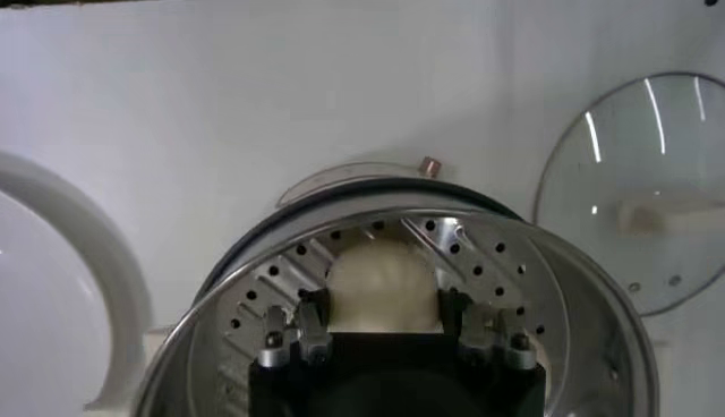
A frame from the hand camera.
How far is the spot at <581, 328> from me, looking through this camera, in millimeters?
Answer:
About 266 mm.
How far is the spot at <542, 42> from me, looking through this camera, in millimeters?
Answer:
About 369 mm.
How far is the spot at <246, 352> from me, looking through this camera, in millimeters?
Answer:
About 253 mm.
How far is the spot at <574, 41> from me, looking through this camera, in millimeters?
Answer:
About 373 mm.
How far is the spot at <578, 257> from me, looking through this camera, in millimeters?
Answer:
About 184 mm.
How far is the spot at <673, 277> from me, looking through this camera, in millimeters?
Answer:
About 454 mm.
